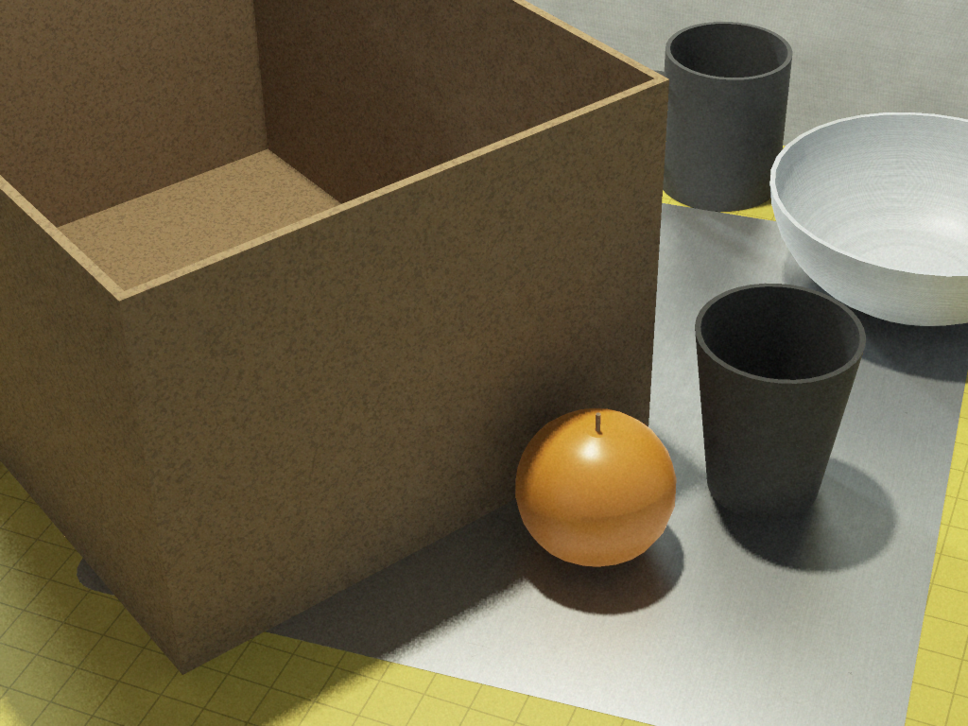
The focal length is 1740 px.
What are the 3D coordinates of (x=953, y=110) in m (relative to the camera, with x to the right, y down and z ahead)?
(0.394, -0.212, 1.455)

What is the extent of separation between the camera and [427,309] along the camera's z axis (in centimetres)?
81.7

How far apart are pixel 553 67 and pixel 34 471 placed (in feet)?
1.132

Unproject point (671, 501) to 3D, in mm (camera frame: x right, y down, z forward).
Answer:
(94, 69, 866)

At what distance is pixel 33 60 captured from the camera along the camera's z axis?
1.075 meters

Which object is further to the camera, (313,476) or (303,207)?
(303,207)

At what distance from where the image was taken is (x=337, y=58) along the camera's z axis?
1.093 metres

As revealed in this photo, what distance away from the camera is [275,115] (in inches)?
47.04

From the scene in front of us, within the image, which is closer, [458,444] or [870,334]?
[458,444]

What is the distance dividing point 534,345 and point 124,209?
1.314 ft

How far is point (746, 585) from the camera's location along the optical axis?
2.881 feet

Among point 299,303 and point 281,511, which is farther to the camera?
point 281,511

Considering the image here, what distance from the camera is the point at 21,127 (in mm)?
1093

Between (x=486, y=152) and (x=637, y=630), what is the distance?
0.813ft

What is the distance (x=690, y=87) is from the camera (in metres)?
1.113

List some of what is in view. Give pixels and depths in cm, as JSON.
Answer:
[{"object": "cup", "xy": [769, 417], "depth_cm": 86.3}]

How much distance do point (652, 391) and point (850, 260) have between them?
135 mm

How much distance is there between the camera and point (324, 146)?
1.154 m
